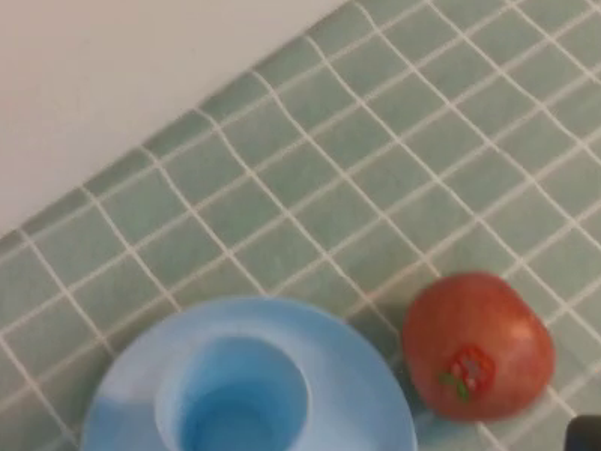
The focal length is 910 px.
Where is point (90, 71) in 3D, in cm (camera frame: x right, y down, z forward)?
(-12.5, -9.2, 54.7)

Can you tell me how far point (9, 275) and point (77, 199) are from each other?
0.228 ft

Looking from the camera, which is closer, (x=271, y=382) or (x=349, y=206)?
(x=271, y=382)

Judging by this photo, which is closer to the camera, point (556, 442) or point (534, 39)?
point (556, 442)

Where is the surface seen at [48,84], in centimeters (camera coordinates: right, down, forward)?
(-14.5, -8.1, 53.0)

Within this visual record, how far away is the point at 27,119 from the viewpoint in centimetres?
53.8

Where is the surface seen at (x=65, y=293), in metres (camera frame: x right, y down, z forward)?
(-0.154, 0.045, 0.596)

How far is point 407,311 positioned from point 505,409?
8.0 centimetres

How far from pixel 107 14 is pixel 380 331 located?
25.7 centimetres

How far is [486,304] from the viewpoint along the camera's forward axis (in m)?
0.517

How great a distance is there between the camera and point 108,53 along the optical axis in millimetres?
546

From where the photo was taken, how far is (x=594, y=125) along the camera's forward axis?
673mm

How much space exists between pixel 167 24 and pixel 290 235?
0.160 m

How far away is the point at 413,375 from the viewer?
0.535 meters

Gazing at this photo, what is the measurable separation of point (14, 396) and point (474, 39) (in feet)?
1.384

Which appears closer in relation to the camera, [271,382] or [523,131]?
[271,382]

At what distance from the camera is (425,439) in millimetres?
545

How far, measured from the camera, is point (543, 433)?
552 millimetres

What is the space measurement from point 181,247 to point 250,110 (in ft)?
0.395

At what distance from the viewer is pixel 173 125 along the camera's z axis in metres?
0.658

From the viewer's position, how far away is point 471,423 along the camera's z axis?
0.550 metres
